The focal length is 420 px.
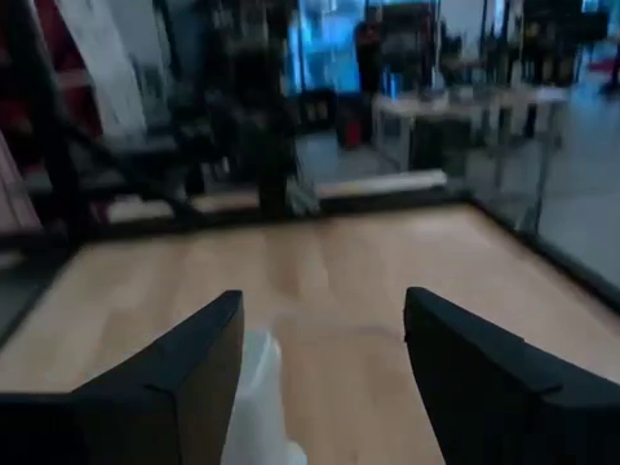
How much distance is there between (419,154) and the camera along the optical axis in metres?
3.209

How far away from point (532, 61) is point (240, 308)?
4.338 meters

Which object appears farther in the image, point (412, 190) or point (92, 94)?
point (92, 94)

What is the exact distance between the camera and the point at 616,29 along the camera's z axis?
4441 mm

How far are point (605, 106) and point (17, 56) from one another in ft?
20.046

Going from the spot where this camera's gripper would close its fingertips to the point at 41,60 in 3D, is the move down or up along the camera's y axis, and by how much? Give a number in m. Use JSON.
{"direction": "up", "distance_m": 0.281}

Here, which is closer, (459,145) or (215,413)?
(215,413)

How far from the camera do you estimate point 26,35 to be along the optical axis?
1.923ft

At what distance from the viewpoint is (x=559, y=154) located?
12.382 feet

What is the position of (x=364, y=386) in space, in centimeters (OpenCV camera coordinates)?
(5.3, 15.1, 41.4)

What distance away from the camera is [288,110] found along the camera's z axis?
48.0cm

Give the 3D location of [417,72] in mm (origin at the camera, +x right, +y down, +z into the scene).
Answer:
(1057, -1574, 4225)

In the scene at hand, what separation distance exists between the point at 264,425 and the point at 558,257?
1.689 feet

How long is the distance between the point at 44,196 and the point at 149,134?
0.315 meters

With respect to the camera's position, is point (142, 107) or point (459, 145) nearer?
point (142, 107)

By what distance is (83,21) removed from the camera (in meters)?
2.118

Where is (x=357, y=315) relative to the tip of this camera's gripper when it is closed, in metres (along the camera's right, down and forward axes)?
(0.054, 0.083, 0.409)

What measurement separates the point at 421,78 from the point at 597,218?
7.098 ft

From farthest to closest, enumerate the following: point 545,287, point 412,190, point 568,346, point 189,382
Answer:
point 412,190 → point 545,287 → point 568,346 → point 189,382

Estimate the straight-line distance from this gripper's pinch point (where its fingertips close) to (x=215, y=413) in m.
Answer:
0.042

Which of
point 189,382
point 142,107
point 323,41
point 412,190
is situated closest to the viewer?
point 189,382

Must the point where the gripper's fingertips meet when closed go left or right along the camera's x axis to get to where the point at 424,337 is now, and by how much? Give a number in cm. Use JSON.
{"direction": "right", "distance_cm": 2.2}

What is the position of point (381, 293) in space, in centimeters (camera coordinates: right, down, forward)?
(9.3, 8.0, 55.7)

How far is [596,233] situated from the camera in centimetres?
252.6

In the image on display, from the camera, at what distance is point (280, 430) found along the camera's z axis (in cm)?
26.3

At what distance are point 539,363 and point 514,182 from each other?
3.532 m

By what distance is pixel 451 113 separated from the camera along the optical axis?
2.596 meters
